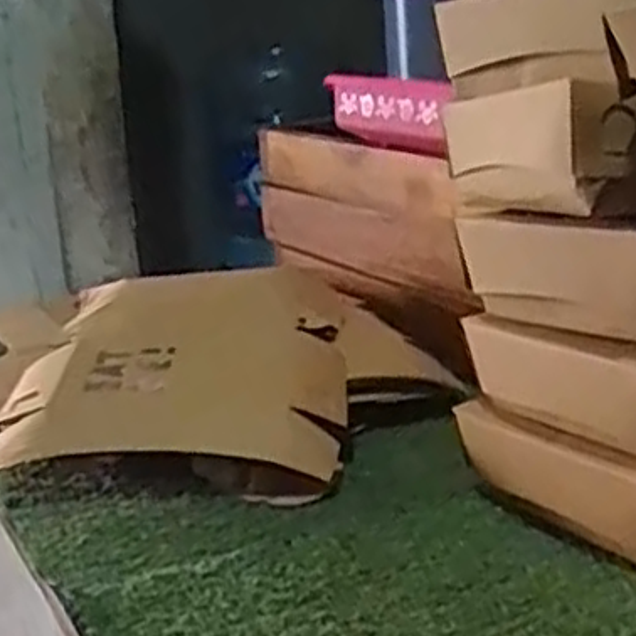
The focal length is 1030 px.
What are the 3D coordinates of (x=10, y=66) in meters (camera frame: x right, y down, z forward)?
(-0.413, -0.338, 1.364)

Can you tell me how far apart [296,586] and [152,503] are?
0.133 m

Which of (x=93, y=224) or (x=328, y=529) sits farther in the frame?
(x=93, y=224)

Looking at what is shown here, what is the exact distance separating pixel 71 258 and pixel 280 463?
809 millimetres

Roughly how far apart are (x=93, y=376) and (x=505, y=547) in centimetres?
27.3

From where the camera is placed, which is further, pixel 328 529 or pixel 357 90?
pixel 357 90

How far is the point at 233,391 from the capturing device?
23.68 inches

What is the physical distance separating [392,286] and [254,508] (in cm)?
30.8

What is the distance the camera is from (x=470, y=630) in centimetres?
43.9

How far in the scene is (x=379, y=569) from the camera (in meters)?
0.492

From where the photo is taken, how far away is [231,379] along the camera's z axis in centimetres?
60.6

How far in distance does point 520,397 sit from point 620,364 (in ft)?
0.242

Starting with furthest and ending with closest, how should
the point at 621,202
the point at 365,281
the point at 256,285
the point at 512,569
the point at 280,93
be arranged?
the point at 280,93, the point at 365,281, the point at 256,285, the point at 512,569, the point at 621,202

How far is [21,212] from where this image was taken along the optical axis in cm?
140.3

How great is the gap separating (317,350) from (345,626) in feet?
0.792

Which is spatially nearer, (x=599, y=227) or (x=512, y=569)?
(x=599, y=227)

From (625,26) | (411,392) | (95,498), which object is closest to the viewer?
(625,26)

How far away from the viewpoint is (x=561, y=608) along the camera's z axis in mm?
452

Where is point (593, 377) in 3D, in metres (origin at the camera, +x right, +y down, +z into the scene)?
(0.129, 0.028, 0.482)

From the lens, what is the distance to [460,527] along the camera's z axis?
0.529m

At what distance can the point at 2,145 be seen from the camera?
1404 mm

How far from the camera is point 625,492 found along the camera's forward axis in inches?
18.55

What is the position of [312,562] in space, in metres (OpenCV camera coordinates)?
(-0.003, 0.117, 0.494)
